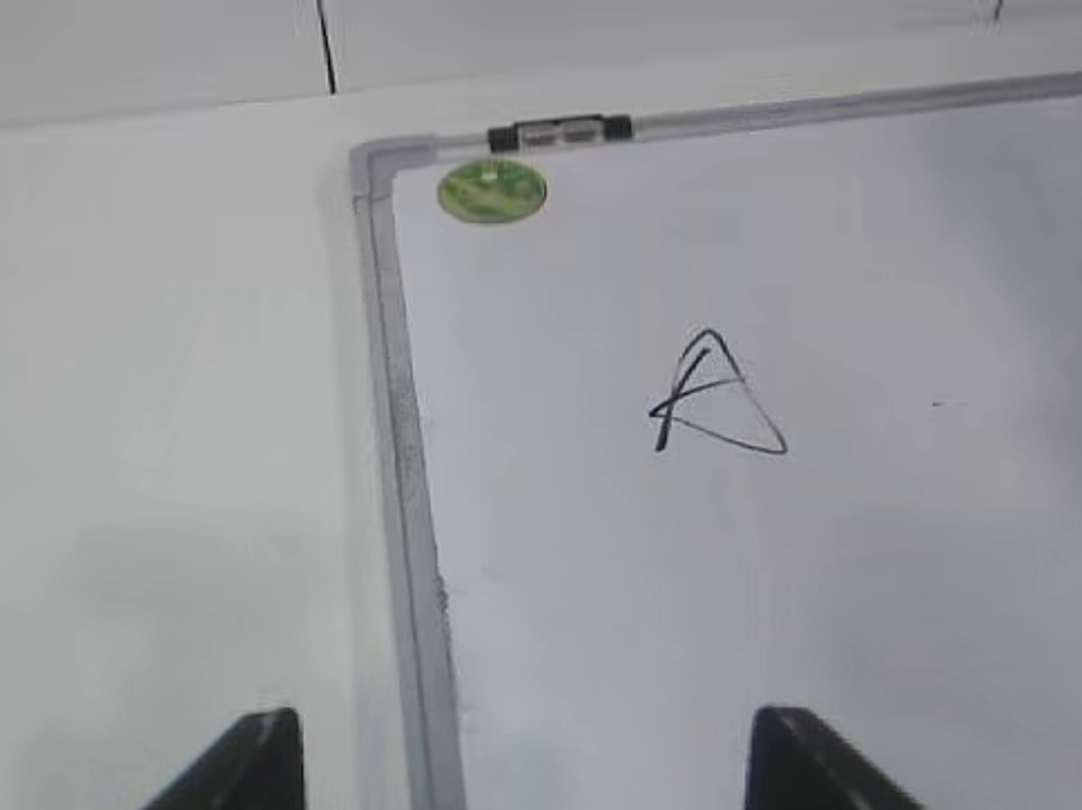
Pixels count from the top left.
> How wide should I open the fingers to get around the green sticker?
A) 28 mm
B) 106 mm
C) 68 mm
D) 44 mm
D)
> Give me the direct distance from the green sticker seen at (x=491, y=193) to the blackboard seen at (x=404, y=447).
A) 283 mm
B) 28 mm
C) 131 mm
D) 60 mm
C)
> Tell me the distance between the bench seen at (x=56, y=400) and the marker seen at (x=561, y=137).
A) 227 mm
B) 104 mm
C) 495 mm
D) 1080 mm
A)
> Of the marker and the blackboard, which has the smaller depth?
A) the blackboard
B) the marker
A)
> Need depth of the bench from the camera.
A) 567 mm
B) 389 mm
B)
